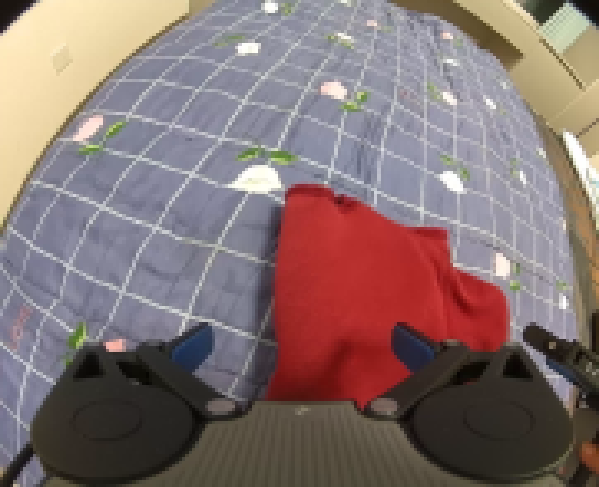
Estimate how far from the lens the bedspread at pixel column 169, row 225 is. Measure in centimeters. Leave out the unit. 24.1
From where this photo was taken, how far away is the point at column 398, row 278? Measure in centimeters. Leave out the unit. 22.9
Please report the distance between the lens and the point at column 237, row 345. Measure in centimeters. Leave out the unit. 22.6
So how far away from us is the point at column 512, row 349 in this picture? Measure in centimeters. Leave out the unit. 7.7
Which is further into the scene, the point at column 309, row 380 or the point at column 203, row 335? point at column 309, row 380
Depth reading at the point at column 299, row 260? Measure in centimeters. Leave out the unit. 20.7
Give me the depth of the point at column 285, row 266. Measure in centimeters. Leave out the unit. 20.6
